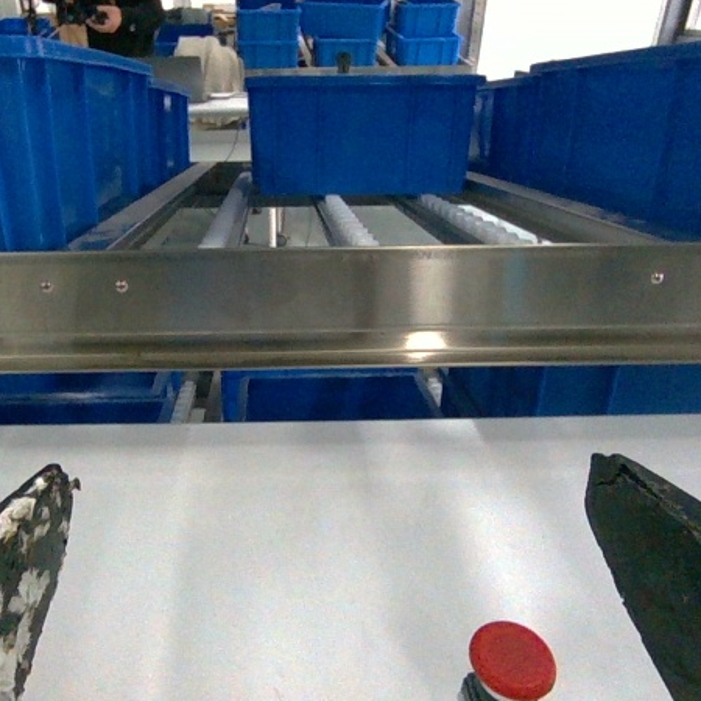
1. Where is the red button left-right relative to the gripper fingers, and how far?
right 9.6 cm
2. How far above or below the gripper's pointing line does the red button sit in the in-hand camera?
down 19.3 cm
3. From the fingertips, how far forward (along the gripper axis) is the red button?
9.0 cm
